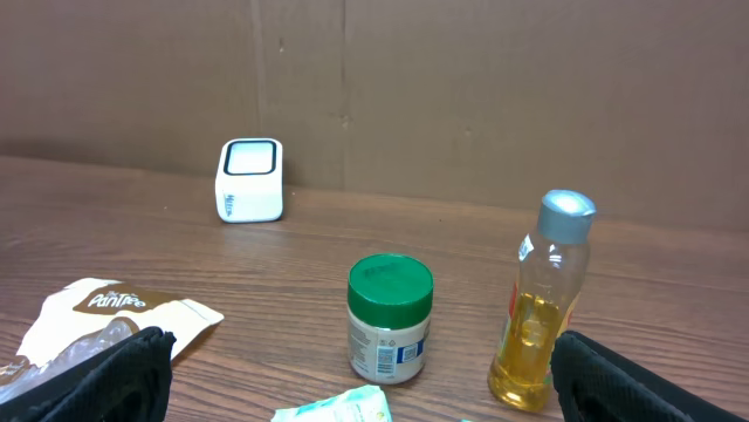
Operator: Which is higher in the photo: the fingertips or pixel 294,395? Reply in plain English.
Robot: The fingertips are higher in the photo.
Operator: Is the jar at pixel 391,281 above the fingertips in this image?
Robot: Yes.
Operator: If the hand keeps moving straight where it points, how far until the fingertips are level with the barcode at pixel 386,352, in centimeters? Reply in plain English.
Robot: To be level with the barcode at pixel 386,352, the gripper must still advance 13.9 centimeters.
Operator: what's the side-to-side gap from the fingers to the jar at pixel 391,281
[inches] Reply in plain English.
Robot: The lateral move that lines the hand up with the jar at pixel 391,281 is 0.6 inches right.
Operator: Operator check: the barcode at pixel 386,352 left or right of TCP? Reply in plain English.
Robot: Compared with the jaws, the barcode at pixel 386,352 is off to the right.
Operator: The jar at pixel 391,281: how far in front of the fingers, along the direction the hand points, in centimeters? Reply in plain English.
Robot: Along the tool axis, the jar at pixel 391,281 sits beyond the tool tip by 16.5 centimeters.
